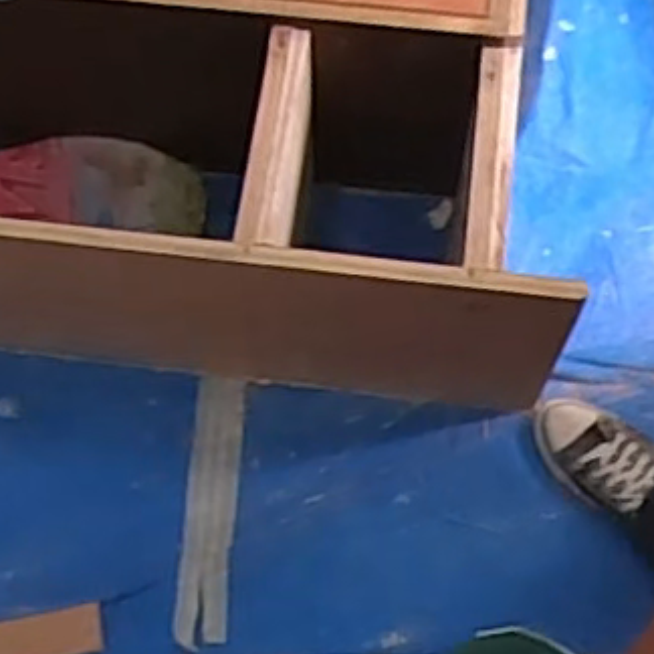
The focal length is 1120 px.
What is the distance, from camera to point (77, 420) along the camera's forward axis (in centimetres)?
132.0

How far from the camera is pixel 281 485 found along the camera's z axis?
4.305ft

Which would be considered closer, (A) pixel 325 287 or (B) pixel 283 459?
(A) pixel 325 287

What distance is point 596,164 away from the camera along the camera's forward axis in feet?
4.839

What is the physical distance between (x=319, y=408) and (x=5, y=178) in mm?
492

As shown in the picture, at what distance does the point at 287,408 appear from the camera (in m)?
1.348

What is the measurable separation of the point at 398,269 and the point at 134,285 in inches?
10.57

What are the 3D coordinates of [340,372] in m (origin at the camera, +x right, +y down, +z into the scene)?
(0.015, 0.052, 1.285)

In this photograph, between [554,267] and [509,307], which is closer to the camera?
[509,307]

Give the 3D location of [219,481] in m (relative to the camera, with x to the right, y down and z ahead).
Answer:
(-0.126, 0.180, 1.309)

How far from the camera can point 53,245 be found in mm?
1089

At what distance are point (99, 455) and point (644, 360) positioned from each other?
66.1 cm

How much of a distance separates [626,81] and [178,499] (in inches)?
32.09

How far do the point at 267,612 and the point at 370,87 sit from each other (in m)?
0.642

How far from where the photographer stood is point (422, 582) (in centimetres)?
126.9

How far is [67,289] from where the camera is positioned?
116.3cm

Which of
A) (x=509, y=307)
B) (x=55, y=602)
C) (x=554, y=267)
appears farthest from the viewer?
(x=554, y=267)

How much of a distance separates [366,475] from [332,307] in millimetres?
285

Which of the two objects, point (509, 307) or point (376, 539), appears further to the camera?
point (376, 539)

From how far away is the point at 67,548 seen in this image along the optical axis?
49.72 inches

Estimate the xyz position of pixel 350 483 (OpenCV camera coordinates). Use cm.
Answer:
(2.7, 18.3, 131.5)

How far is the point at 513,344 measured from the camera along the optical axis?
114.7 centimetres

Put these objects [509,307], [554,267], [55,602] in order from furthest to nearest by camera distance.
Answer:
[554,267] > [55,602] > [509,307]
